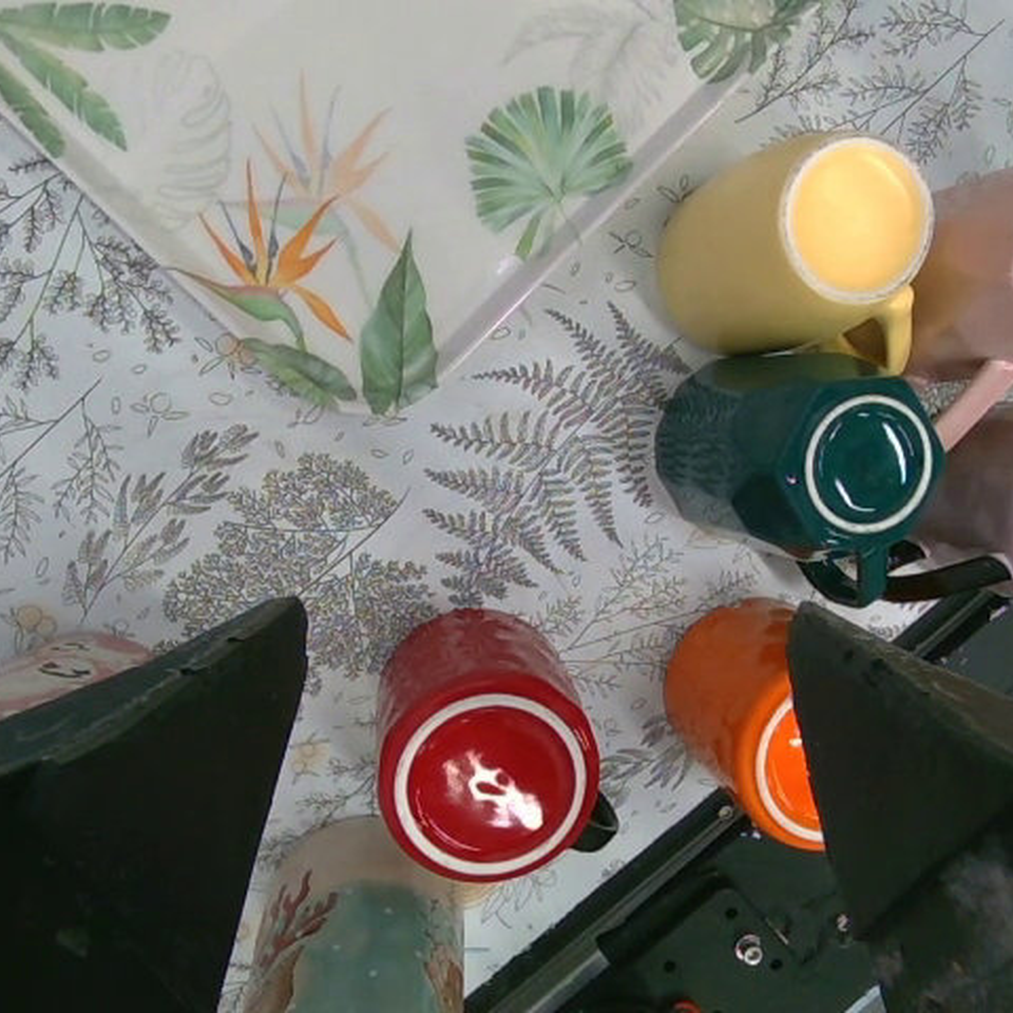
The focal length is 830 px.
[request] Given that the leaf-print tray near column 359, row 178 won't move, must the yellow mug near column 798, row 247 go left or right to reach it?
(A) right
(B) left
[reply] B
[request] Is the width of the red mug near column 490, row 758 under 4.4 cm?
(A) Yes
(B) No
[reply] B
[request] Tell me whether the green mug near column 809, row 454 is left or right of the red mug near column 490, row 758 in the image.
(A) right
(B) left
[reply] A
